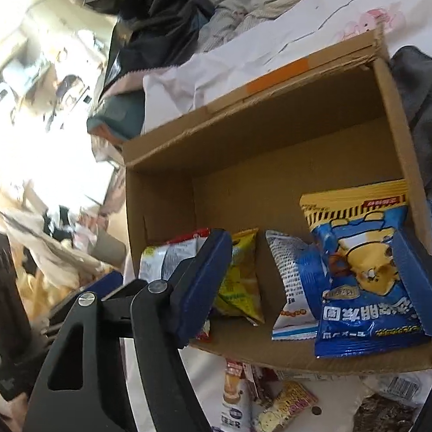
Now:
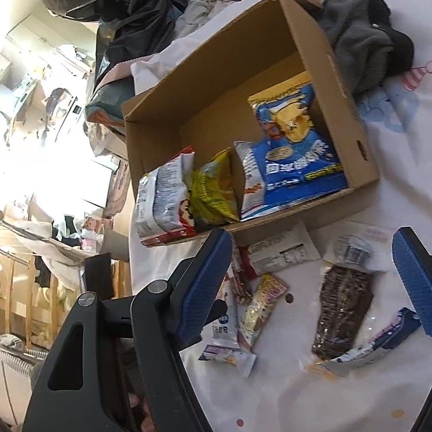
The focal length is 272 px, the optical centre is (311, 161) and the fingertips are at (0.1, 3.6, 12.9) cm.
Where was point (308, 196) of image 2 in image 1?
[371, 348]
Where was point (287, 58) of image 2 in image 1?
[351, 129]
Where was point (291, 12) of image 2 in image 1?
[394, 97]
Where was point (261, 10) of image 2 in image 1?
[343, 78]
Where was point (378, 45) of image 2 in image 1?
out of view
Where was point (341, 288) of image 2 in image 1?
[380, 416]
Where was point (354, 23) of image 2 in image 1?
out of view
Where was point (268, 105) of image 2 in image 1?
[335, 229]
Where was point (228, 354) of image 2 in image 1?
out of view
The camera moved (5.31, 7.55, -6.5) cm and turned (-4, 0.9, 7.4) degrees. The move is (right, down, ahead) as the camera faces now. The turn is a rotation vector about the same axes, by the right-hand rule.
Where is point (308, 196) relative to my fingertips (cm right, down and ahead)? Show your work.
Same point in image 1: (371, 348)
Lens distortion: too large to triangulate
Depth by eye ≈ 20.7 cm
Right of the camera = (x - centre x) · depth / focal length = (308 - 311) · 20.7 / 272 = -0.2 cm
Down from the camera = (y - centre y) · depth / focal length = (196 - 161) · 20.7 / 272 = 2.7 cm
Offset = (right, down, depth) - fingertips = (-0.2, 2.7, 20.7) - (0.1, 3.6, 12.9) = (-0.3, -0.9, 7.8) cm
Between the fingers? no
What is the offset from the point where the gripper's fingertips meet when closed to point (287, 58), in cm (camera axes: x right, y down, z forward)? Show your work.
Same point in image 1: (351, 129)
Lens distortion: small
With the camera's turn undone = (351, 129) rotated by (4, -0.9, -7.4) degrees = (341, 105)
Parallax in x = 341 - 287 = 54 px
Pixels from centre = 341 - 311 = 30 px
Depth = (focal length · move right - pixels from centre · move ahead) / parallax = (272 · 5.31 - 30 · (-6.5)) / 54 = (1444.32 - (-195)) / 54 = 1639.32 / 54 = 30.4 cm
Right of the camera ≈ -2.8 cm
Down from the camera ≈ -12.2 cm
Offset = (right, down, depth) - fingertips = (-2.8, -12.2, 30.4) - (0.1, 3.6, 12.9) = (-2.9, -15.8, 17.5) cm
Between the fingers? no
